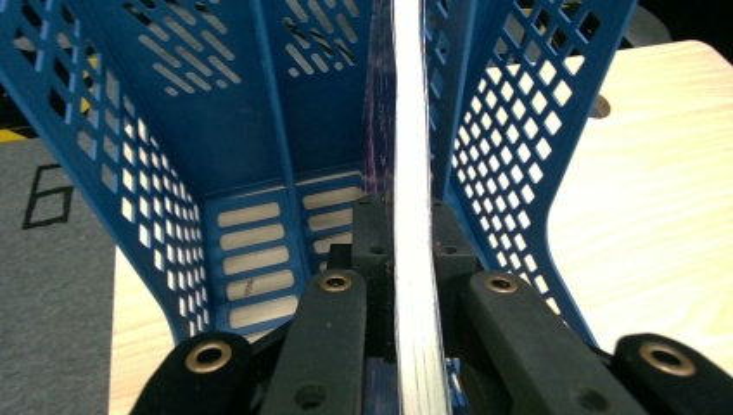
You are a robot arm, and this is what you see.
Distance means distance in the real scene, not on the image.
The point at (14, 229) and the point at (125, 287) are 98.3 cm apart.
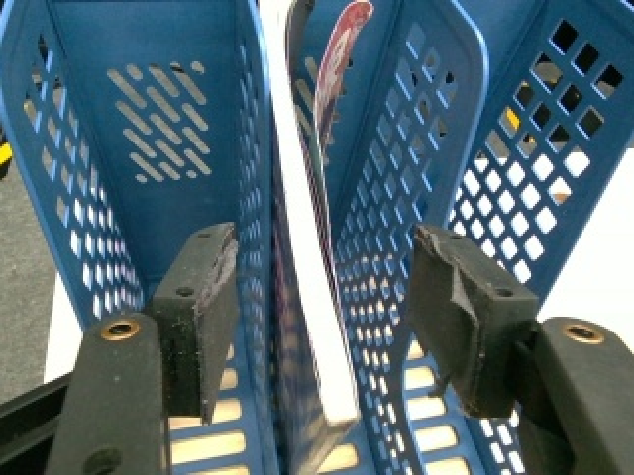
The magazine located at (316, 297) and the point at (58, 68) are 16.7 cm apart.
